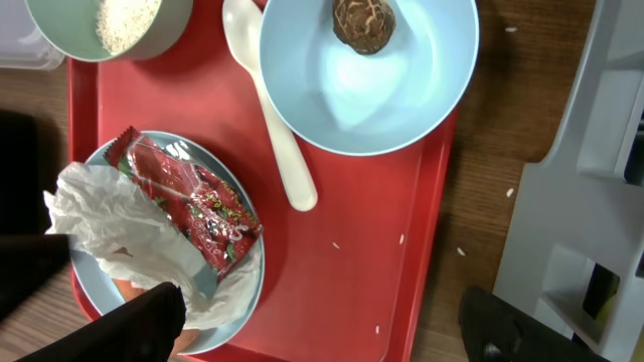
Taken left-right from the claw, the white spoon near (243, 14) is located 54mm left.
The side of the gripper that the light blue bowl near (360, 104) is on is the right.
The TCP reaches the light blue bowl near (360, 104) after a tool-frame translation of 28mm right, 26mm up and 153mm forward.
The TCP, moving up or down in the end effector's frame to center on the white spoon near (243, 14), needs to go 82mm up.
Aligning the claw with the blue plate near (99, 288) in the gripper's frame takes 196mm left and 136mm down.
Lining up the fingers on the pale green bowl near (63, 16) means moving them 189mm left and 82mm up.
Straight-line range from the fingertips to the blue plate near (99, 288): 281mm.
